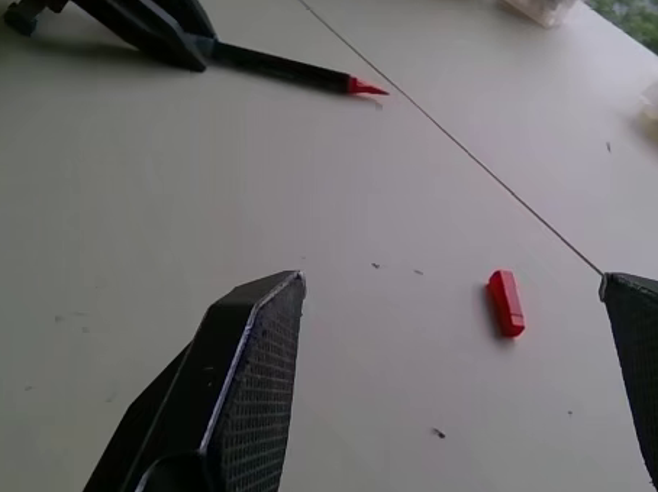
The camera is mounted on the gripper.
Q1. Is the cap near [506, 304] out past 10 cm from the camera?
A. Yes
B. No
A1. A

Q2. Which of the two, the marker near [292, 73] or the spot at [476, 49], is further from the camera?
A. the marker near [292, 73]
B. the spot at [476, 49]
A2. B

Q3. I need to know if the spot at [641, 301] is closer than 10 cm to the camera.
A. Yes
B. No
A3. A

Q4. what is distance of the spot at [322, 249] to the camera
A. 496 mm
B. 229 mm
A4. B

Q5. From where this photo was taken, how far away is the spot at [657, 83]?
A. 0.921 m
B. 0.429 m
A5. B

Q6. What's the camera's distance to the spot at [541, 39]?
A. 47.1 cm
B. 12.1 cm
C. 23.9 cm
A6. A

